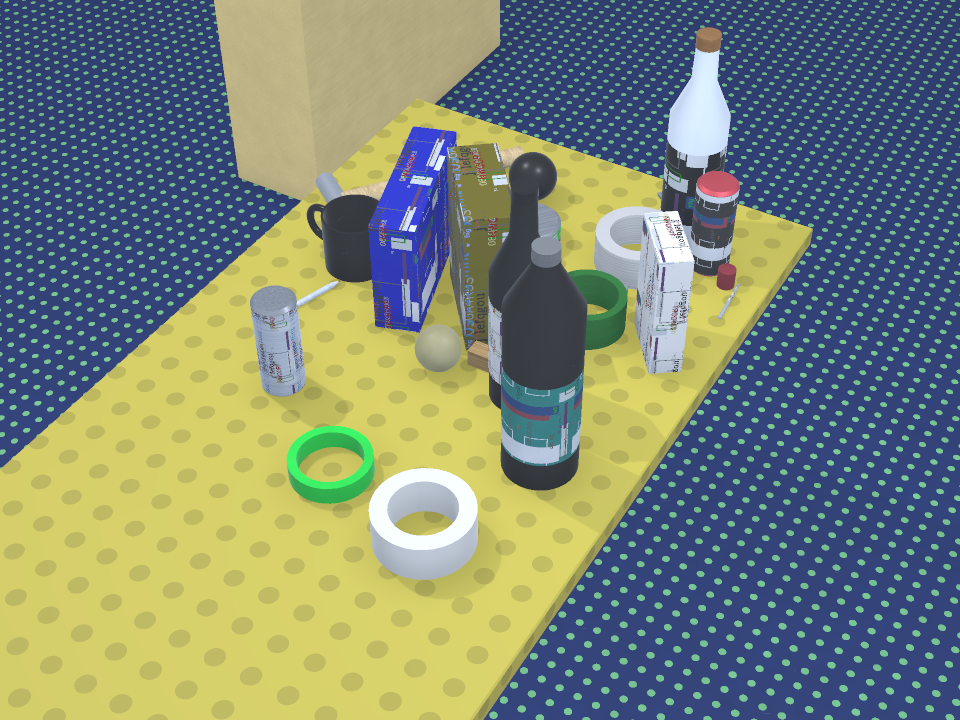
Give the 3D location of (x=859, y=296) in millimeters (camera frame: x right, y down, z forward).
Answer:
(727, -122, 2858)

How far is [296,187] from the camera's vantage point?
3.067m

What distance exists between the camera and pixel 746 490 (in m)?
2.493

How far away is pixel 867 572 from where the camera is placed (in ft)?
7.756

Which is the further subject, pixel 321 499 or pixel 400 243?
pixel 400 243

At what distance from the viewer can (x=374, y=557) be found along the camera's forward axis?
158.5cm

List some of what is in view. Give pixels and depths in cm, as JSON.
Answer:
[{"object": "bottle", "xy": [542, 372], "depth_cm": 153.2}, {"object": "ball", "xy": [438, 348], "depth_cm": 175.6}]

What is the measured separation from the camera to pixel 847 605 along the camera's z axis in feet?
7.599

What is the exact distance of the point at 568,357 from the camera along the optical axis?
5.011ft

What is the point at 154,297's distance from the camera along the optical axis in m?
2.866

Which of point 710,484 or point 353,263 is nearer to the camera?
point 353,263

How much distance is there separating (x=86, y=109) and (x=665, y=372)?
6.533ft

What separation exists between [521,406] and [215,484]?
1.187 ft

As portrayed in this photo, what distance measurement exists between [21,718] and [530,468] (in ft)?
1.904

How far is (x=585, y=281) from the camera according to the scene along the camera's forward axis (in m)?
1.861

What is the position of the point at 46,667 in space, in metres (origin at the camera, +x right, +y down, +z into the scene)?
(-0.431, 0.306, 1.484)

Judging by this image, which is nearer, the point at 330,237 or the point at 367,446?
the point at 367,446

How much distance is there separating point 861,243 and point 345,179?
130.3cm
